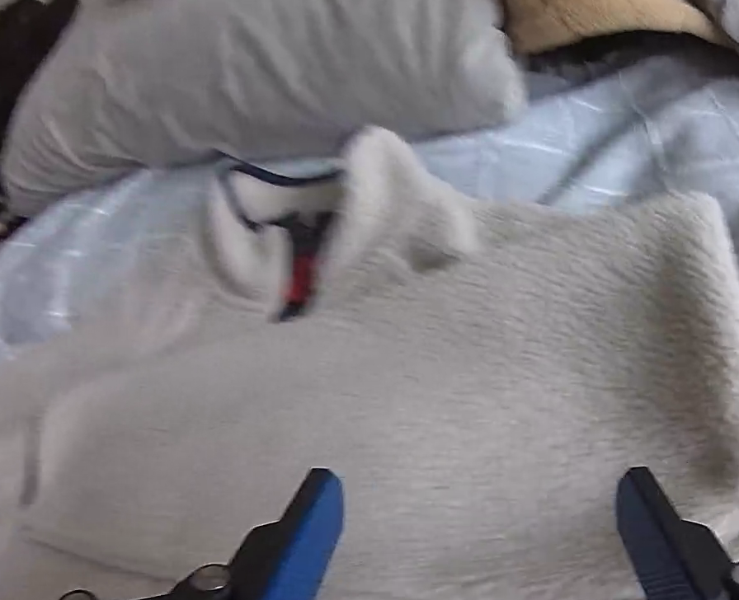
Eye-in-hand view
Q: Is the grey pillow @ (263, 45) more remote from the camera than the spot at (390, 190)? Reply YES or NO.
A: YES
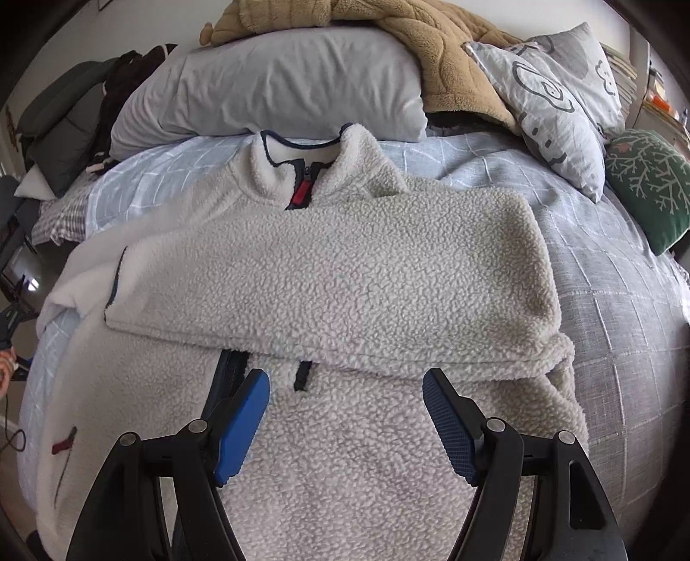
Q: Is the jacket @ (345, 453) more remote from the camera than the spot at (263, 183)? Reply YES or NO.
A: NO
